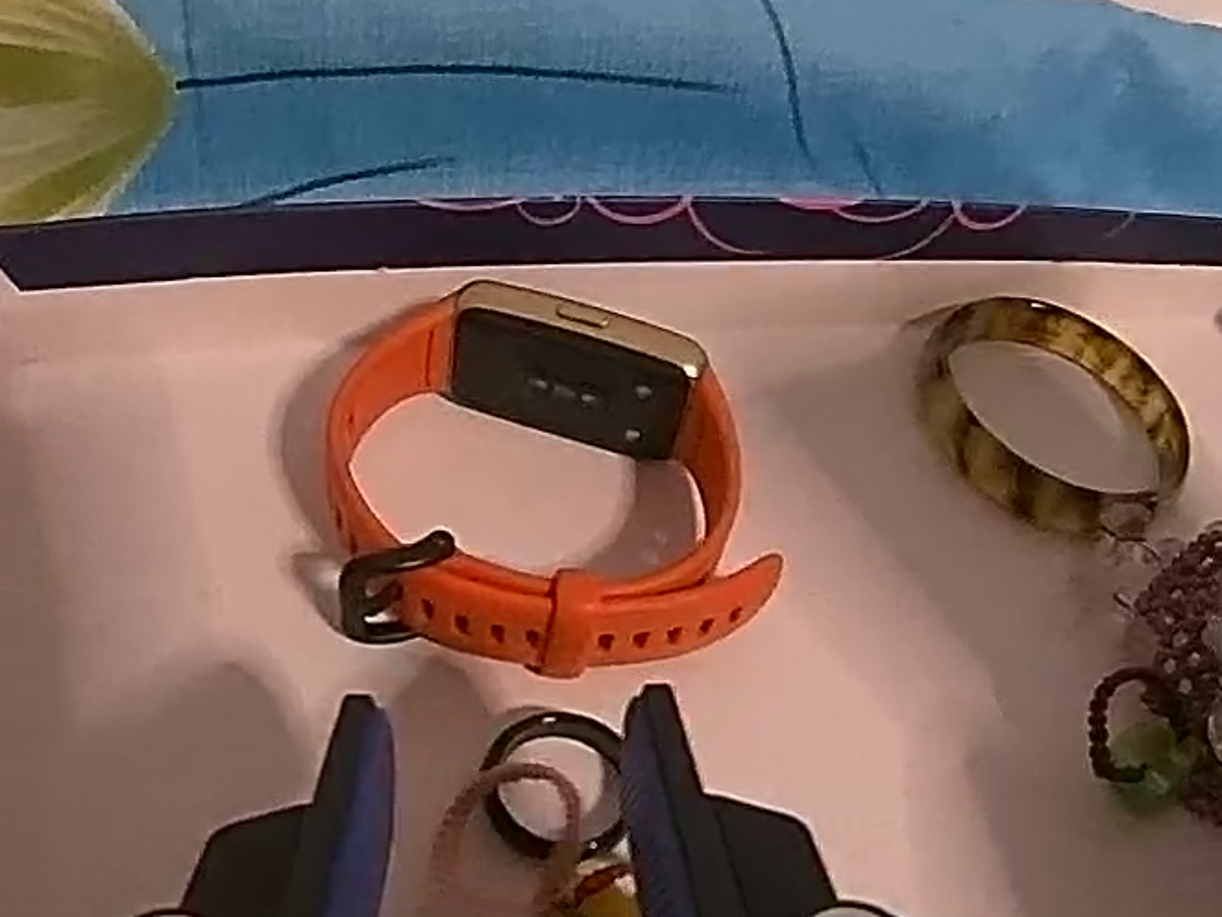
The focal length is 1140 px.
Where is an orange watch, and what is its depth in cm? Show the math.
Pixel: (588, 374)
Edge pixels: (327, 497), (739, 459)
Apparent size = √((739 − 327)² + (497 − 459)²) = 414 px
True size ≈ 6.4 cm
Distance = focal length × true size / apparent size = 1140 × 6.4 / 414 = 17.6 cm
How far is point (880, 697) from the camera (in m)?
0.168
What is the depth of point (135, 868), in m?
0.137
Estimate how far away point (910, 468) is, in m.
0.202
